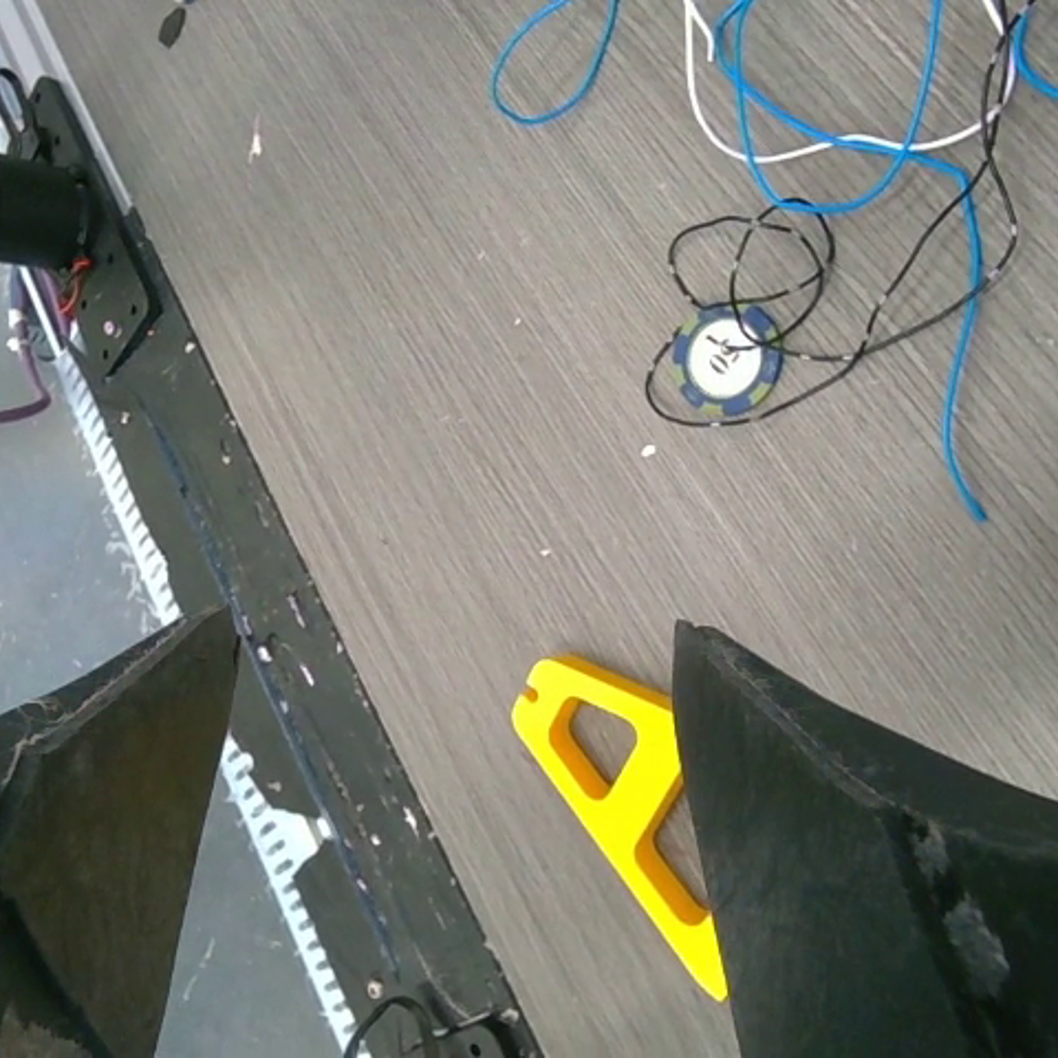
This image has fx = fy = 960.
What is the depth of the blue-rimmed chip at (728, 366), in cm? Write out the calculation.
Actual size ≈ 3.8 cm
Endpoints: (713, 310), (741, 414)
Apparent size = sqrt((741 - 713)^2 + (414 - 310)^2) = 108 px
Distance = focal length * actual size / apparent size = 960 * 3.8 / 108 = 33.8 cm
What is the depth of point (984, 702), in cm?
28.9
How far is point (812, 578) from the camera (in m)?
0.321
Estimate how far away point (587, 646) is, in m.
0.380
